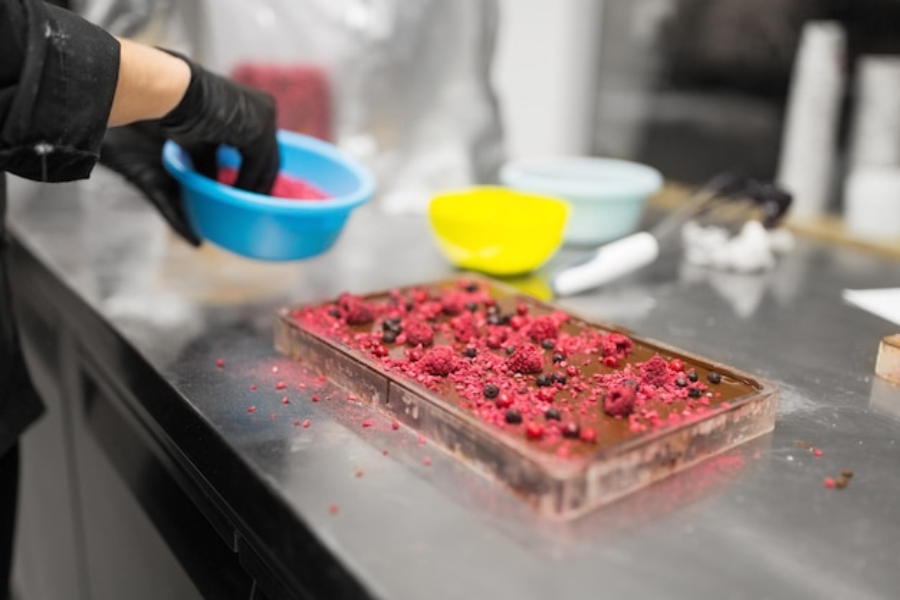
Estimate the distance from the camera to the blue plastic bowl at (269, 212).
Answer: About 104.4 centimetres
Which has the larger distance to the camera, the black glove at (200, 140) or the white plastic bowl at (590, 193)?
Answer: The white plastic bowl
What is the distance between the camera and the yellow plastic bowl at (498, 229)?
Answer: About 118.7 centimetres
